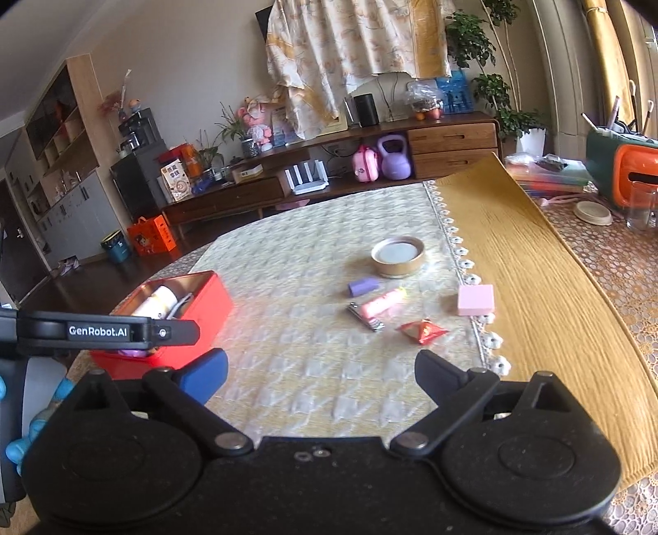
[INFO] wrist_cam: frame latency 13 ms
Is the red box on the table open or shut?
Open at the top
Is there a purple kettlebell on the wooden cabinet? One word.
Yes
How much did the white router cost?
The photo can't tell me what the router cost.
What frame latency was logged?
The logged frame latency was 13 ms.
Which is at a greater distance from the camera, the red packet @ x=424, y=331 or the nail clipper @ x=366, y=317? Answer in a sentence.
The nail clipper is further.
